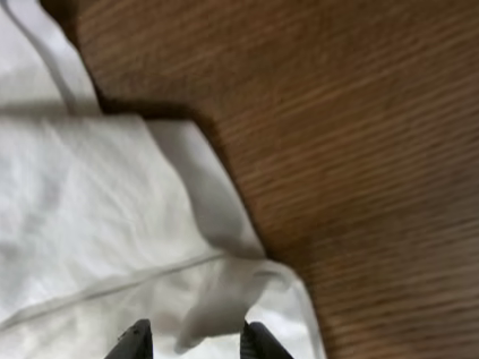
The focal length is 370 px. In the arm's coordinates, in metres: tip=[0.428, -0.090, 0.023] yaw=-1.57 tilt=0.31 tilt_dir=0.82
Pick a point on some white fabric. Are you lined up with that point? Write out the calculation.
White fabric: at (25, 242)
Going straight down, the gripper lands at: (225, 288)
Error right in the image: about -0.077 m
Error up in the image: about 0.009 m
Image right, in the arm's axes = (cos(yaw), sin(yaw)) = (cos(-1.57), sin(-1.57)) = (0.001, -1.000)
Image up, in the arm's axes = (-sin(yaw), cos(yaw)) = (1.000, 0.001)
Move = error right * image right + error up * image up = -0.077 * (0.001, -1.000) + 0.009 * (1.000, 0.001) = (0.009, 0.077) m
Target = tip + move = (0.428, -0.090) + (0.009, 0.077) = (0.437, -0.013) m
Length of the move = sqrt(0.009^2 + 0.077^2) = 0.078 m
Lined up (within 0.02 m)? 0.078 >= 0.02, so no
